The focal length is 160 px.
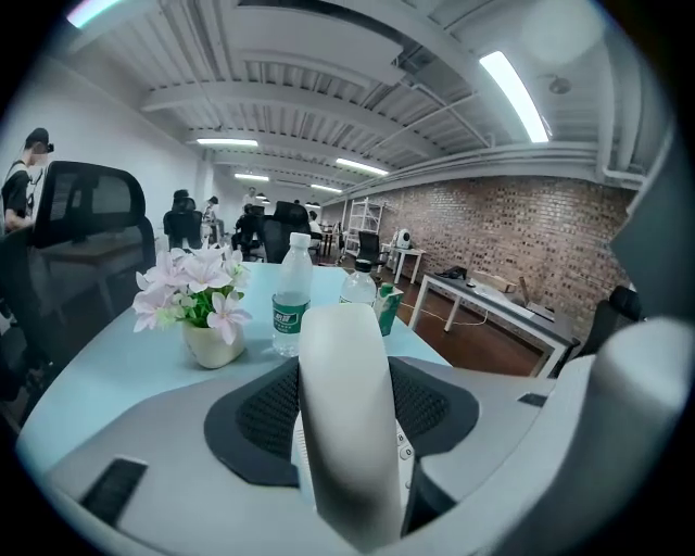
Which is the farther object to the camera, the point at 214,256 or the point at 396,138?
the point at 396,138

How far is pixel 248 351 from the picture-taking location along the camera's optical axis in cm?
27.6

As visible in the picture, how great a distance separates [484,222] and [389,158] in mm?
2736

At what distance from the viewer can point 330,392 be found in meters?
0.08

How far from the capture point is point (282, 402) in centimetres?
7.0

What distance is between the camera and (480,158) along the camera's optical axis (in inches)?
72.91

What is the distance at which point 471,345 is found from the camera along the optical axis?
1.63 metres

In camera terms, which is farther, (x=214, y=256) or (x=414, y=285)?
(x=414, y=285)

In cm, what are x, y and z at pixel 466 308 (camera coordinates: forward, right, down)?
(258.1, 221.9, 58.2)

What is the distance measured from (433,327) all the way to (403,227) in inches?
117.25

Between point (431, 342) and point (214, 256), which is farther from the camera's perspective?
point (431, 342)

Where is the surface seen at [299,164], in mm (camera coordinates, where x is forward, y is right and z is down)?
(4280, -1382, -3401)

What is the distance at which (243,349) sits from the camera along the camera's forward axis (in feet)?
0.89

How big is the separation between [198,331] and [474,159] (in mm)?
3609

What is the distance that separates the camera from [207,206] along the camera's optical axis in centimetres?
289.4

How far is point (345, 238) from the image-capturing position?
5218 millimetres

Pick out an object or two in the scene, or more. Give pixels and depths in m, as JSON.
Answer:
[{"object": "handset", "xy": [345, 414], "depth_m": 0.074}]

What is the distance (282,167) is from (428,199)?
13.495 feet
